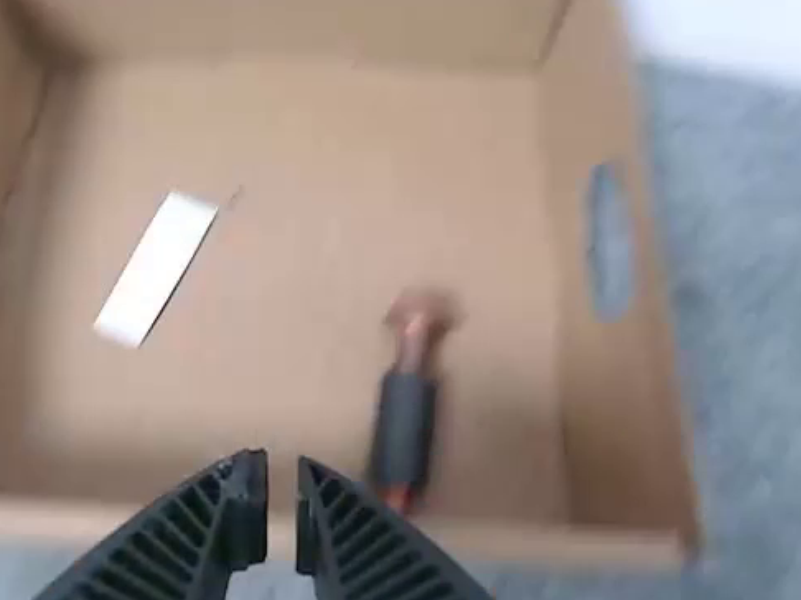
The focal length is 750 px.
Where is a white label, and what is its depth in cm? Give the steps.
Location: (159, 269)
Edges: (114, 341), (196, 198)
Size in pixels = sqrt((196 - 114)^2 + (341 - 198)^2) = 165 px
Physical size ≈ 5.5 cm
Depth = focal length * physical size / size in pixels = 750 * 5.5 / 165 = 25.0 cm
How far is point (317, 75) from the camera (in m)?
0.267
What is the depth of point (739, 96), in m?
0.268
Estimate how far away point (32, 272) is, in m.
0.241
